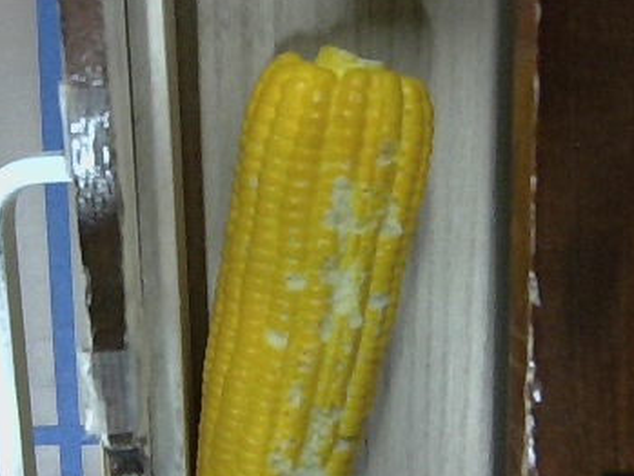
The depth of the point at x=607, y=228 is one hundred eighty millimetres.
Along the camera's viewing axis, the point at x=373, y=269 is two hundred fourteen millimetres out.
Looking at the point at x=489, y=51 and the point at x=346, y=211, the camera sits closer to the point at x=346, y=211.
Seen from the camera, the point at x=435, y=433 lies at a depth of two hundred seventy-one millimetres.
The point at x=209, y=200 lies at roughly two hundred forty-one millimetres from the camera.
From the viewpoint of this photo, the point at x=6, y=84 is three hundred sixty-seven millimetres away.
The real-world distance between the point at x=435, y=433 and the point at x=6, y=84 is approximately two hundred thirty-seven millimetres.
